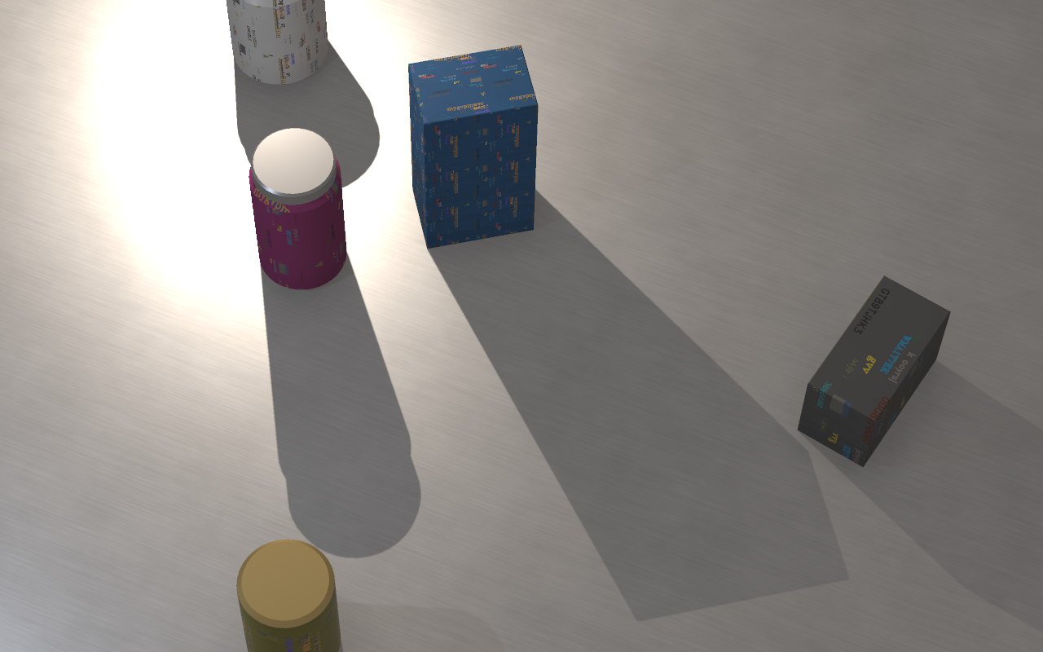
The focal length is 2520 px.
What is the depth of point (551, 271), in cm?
218.1
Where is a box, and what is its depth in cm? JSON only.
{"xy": [473, 145], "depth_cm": 207.6}
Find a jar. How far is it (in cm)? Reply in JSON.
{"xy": [298, 209], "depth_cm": 206.1}
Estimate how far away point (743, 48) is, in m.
2.313
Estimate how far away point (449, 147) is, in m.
2.071
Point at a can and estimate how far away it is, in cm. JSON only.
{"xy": [288, 599], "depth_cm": 189.3}
